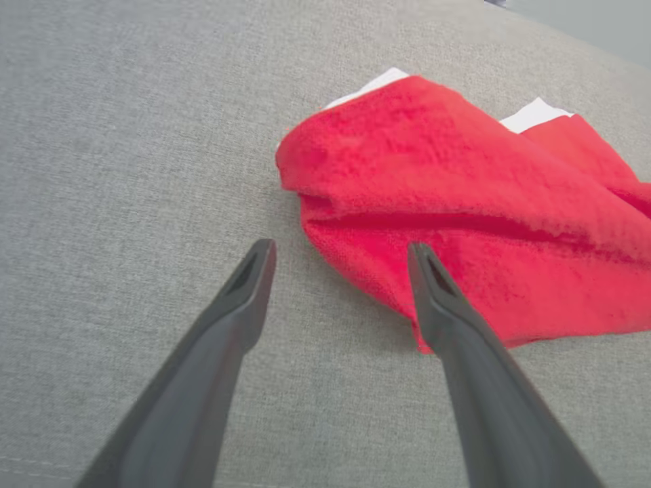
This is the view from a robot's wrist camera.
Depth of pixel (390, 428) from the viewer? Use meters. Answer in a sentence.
Pixel (390, 428) sits about 0.17 meters away.
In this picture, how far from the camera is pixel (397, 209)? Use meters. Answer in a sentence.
That's 0.13 meters.
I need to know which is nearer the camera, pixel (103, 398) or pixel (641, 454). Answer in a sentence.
That's pixel (103, 398).
